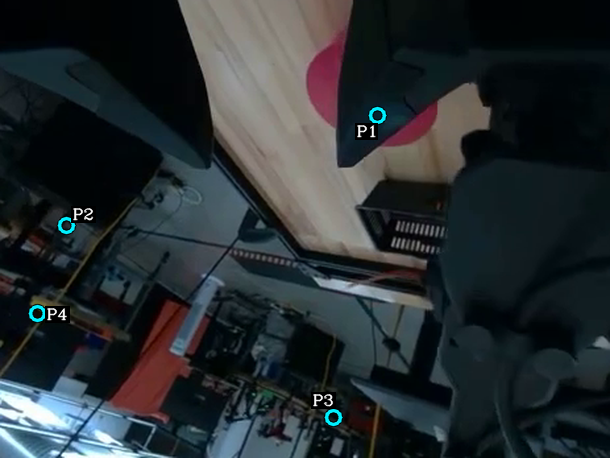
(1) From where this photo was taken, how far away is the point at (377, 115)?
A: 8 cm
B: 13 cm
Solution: A
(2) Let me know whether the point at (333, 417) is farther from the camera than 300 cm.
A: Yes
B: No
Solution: A
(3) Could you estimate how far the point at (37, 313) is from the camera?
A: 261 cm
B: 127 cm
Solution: A
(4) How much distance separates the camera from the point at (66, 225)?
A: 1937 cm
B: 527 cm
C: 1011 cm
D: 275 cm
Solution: D
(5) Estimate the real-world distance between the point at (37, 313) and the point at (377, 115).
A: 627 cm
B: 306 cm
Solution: B
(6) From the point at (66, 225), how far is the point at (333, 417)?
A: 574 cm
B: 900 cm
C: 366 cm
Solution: C
